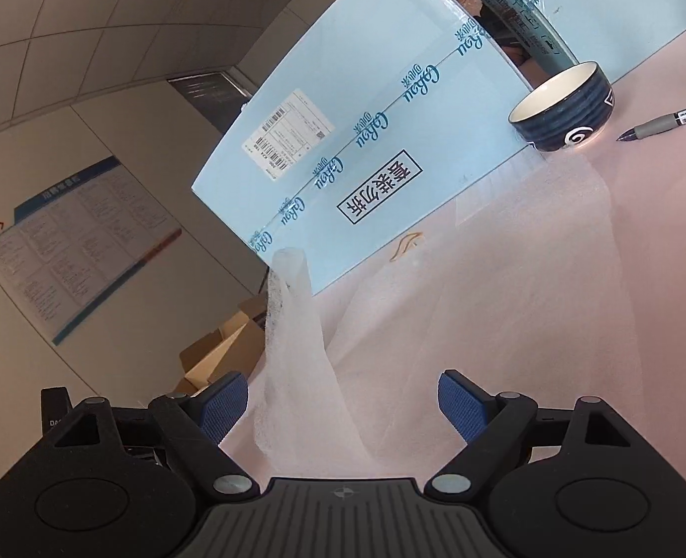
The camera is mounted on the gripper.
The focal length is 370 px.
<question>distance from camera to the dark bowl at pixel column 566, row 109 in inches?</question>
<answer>about 9.8 inches</answer>
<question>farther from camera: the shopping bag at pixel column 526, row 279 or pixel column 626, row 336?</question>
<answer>the shopping bag at pixel column 526, row 279</answer>
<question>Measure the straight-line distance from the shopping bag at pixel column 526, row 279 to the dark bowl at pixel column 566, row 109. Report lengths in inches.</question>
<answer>about 6.4 inches</answer>
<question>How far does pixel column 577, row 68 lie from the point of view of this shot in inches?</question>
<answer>about 11.2 inches</answer>
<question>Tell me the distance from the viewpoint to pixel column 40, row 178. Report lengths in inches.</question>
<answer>about 64.3 inches</answer>
